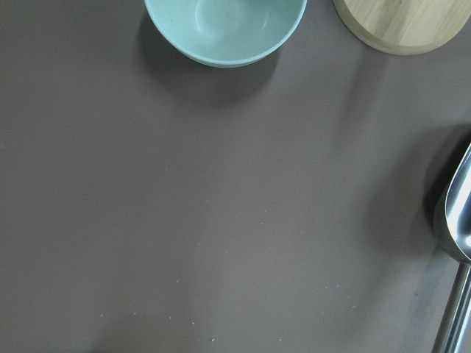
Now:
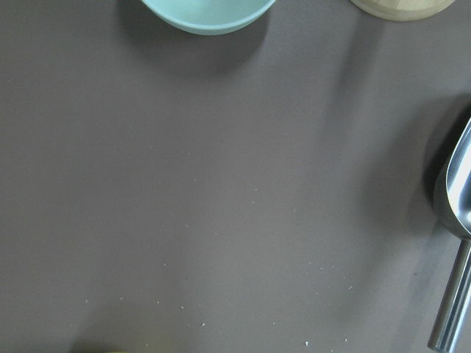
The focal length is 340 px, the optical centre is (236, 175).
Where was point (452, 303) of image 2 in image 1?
[452, 323]
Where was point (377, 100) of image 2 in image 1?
[381, 128]
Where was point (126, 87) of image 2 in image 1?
[145, 113]
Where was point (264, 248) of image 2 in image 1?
[272, 267]
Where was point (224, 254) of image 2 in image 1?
[234, 272]
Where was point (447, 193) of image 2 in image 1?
[446, 217]
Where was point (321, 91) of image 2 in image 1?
[328, 119]
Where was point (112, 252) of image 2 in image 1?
[128, 269]
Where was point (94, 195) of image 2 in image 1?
[112, 214]
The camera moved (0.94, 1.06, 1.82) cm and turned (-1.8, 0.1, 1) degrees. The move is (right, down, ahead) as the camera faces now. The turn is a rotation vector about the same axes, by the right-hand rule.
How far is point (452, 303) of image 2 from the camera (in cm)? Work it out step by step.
Same point in image 1: (452, 323)
Lens distortion: small
Corrected for the turn = (452, 323) rotated by (1.8, -0.1, -1) degrees = (451, 307)
Shift in y = 307 - 303 = 4 px, too small to triangulate
Estimated depth ≈ 27.0 cm
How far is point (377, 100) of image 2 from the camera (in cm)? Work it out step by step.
Same point in image 1: (381, 128)
Lens distortion: small
Corrected for the turn = (381, 128) rotated by (1.8, -0.1, -1) degrees = (380, 115)
Shift in y = 115 - 100 = 15 px
Pixels from centre = 115 - 175 = -60 px
Depth = (focal length * move down - pixels from centre * move ahead) / shift = (340 * 1.06 - (-60) * 1.82) / 15 = (360.4 - (-109.2)) / 15 = 469.6 / 15 = 31.3 cm
